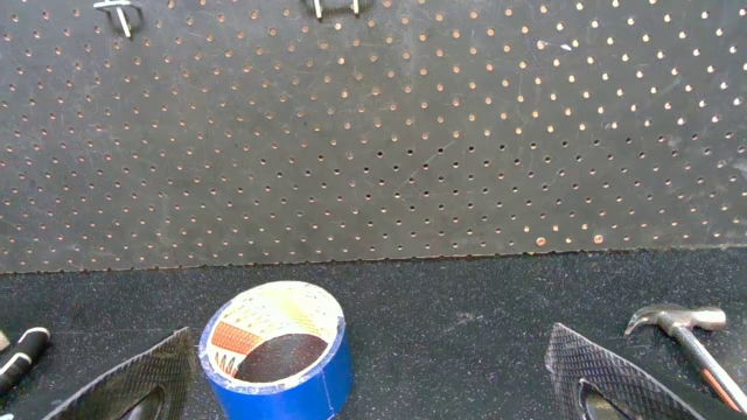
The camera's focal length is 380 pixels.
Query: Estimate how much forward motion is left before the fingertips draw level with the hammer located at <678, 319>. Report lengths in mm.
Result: Around 132 mm
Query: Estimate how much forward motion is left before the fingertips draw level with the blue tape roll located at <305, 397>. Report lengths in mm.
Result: Around 71 mm
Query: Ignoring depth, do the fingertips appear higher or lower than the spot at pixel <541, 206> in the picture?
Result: Lower
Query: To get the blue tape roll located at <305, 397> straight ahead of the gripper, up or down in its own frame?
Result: Down
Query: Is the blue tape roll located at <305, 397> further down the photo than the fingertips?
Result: Yes
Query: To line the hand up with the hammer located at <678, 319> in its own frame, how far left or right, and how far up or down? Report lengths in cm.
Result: Right 21.5 cm and down 12.0 cm
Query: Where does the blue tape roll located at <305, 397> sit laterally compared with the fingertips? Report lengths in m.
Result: Left 0.040 m
